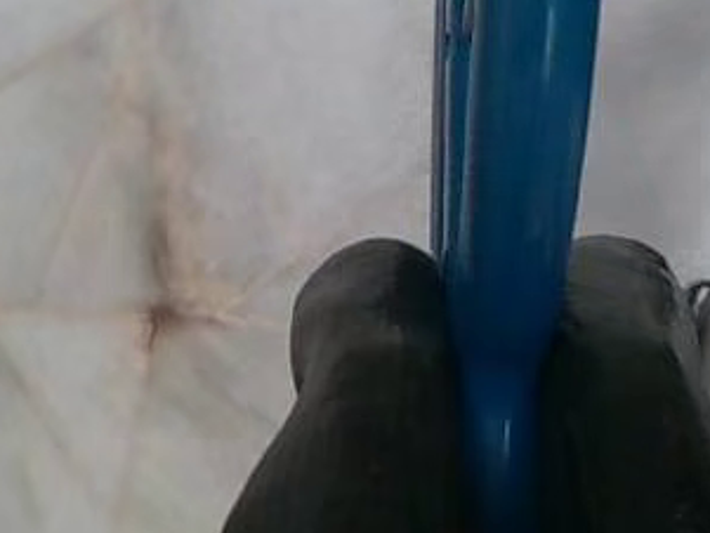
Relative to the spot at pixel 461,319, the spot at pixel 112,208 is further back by 63cm.
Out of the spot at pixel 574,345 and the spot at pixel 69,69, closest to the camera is the spot at pixel 574,345.
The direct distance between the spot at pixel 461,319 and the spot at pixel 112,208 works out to 66cm.
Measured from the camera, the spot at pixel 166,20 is 69cm away.
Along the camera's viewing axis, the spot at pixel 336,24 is 68cm out.
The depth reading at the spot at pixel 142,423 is 71cm.
